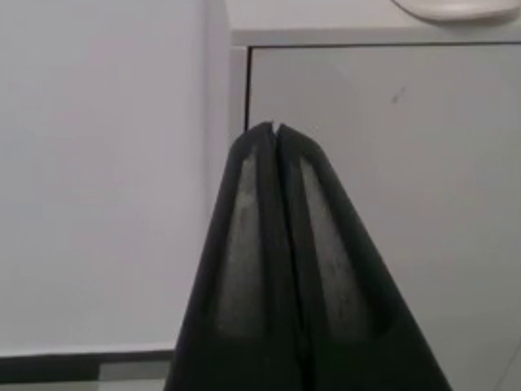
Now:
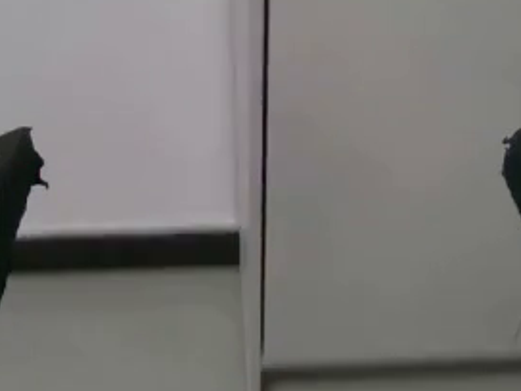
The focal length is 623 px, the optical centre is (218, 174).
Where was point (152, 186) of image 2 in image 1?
[130, 322]
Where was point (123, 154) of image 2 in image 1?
[106, 300]
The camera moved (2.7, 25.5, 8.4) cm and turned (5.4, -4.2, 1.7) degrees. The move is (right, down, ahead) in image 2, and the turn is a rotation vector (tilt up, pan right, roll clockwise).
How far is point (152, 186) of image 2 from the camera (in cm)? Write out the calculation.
In image 1: (130, 322)
Lens distortion: small
With the camera's turn undone = (130, 322) rotated by (-5.4, 4.2, -1.7) degrees = (180, 386)
Shift in y = 386 - 186 = 200 px
Pixels from centre = 386 - 174 = 212 px
Depth = (focal length * move down - pixels from centre * move ahead) / shift = (623 * 25.5 - 212 * 8.4) / 200 = (15886.5 - 1780.8) / 200 = 14105.7 / 200 = 70.5 cm
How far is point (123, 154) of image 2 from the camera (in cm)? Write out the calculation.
In image 1: (106, 300)
Lens distortion: small
With the camera's turn undone = (106, 300) rotated by (-5.4, 4.2, -1.7) degrees = (155, 364)
Shift in y = 364 - 154 = 210 px
Pixels from centre = 364 - 174 = 190 px
Depth = (focal length * move down - pixels from centre * move ahead) / shift = (623 * 25.5 - 190 * 8.4) / 210 = (15886.5 - 1596) / 210 = 14290.5 / 210 = 68.0 cm
